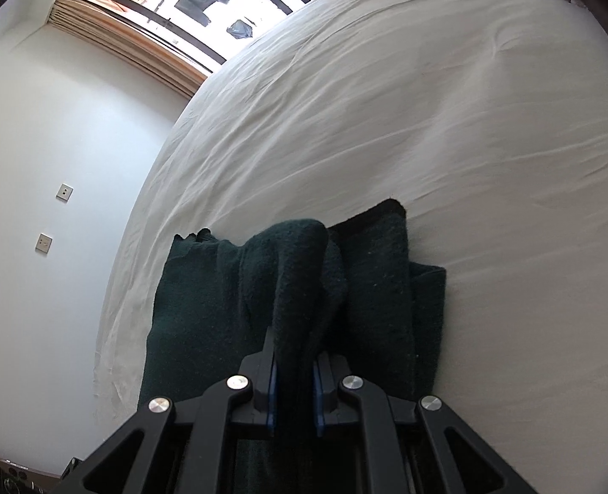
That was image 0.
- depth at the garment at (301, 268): 107 mm
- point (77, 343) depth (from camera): 916 mm
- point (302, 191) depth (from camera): 230 mm
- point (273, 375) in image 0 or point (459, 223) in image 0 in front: point (273, 375) in image 0
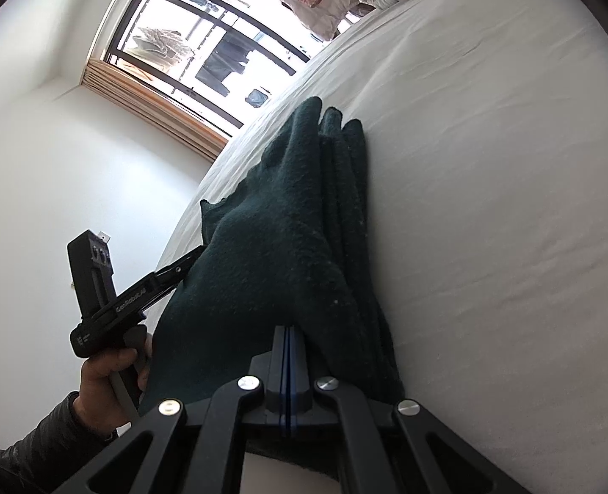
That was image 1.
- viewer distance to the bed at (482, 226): 89 mm
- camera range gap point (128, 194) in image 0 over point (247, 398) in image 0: 1294 mm
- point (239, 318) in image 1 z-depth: 131 mm
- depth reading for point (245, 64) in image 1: 2103 mm
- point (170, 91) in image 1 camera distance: 2078 mm
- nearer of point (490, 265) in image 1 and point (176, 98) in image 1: point (490, 265) in image 1
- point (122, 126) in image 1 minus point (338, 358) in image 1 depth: 1704 mm
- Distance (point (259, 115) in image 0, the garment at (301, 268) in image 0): 364 mm
